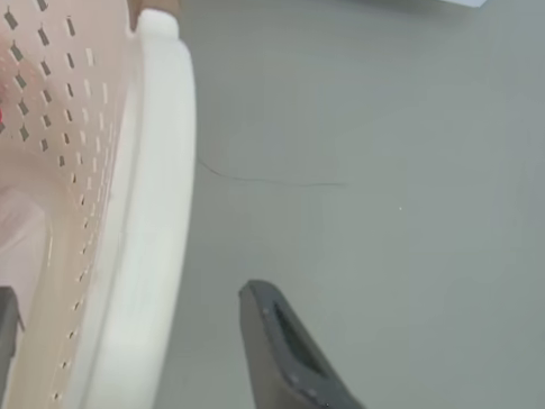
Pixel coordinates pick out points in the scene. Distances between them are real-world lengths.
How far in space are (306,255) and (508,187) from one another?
0.334ft

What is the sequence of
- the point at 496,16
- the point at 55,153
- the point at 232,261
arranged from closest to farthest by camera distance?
the point at 55,153 < the point at 232,261 < the point at 496,16

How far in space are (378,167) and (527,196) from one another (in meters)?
0.07

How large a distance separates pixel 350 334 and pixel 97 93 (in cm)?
15.5

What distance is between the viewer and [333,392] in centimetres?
8.3

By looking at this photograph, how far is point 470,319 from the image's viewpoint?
0.27 meters

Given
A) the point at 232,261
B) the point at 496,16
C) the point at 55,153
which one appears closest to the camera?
the point at 55,153

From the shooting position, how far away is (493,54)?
303mm

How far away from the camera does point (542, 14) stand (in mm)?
317

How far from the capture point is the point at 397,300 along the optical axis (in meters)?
0.26

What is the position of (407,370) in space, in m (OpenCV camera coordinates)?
(0.054, 0.070, 0.252)

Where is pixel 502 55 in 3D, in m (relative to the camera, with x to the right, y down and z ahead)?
(0.108, -0.073, 0.305)

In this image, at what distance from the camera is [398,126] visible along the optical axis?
0.921 feet

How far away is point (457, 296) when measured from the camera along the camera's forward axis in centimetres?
26.7

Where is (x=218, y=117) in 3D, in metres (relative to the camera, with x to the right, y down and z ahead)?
(-0.025, -0.040, 0.256)

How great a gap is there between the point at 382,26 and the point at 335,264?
12.1cm

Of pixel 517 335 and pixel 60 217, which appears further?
pixel 517 335

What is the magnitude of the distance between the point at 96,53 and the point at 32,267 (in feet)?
0.28

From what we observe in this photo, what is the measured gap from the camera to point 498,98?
0.30 meters

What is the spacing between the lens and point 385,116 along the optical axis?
28.1 cm

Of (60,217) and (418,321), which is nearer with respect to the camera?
(60,217)

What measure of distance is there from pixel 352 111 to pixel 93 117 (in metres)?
0.15

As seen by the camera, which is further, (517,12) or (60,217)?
(517,12)
